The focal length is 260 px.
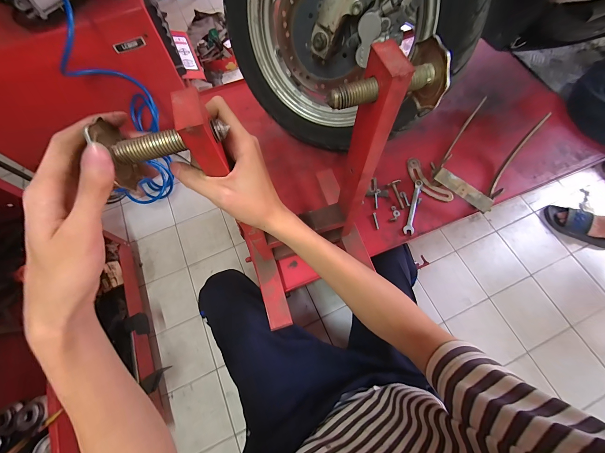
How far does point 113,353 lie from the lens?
0.801ft

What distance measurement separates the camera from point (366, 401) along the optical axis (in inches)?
17.33

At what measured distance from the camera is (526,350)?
35.65 inches

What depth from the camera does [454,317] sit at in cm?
95.2

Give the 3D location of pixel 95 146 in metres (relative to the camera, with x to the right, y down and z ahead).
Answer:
(-0.138, -0.054, 0.170)

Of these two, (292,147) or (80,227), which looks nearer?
(80,227)

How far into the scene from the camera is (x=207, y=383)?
0.887 metres

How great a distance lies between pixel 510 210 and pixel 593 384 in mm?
665

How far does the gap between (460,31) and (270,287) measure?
50.2 cm

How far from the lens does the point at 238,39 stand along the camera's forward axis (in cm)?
50.8

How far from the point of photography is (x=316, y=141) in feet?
1.948

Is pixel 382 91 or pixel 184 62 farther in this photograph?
pixel 184 62

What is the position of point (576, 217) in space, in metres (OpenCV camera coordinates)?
(1.127, -0.039, 1.050)

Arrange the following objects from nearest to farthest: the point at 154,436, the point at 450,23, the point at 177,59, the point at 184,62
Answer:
1. the point at 154,436
2. the point at 450,23
3. the point at 177,59
4. the point at 184,62

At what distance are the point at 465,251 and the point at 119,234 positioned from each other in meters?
1.449

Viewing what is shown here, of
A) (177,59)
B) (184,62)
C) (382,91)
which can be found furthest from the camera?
(184,62)

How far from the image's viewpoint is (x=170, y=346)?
924 millimetres

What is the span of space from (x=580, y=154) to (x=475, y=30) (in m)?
0.509

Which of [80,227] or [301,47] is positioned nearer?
[80,227]

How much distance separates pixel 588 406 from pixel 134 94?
196.0 centimetres

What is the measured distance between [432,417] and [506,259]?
0.999m

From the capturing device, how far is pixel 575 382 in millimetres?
868

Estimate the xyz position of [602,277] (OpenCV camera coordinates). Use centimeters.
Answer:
(121.8, 20.9, 103.7)
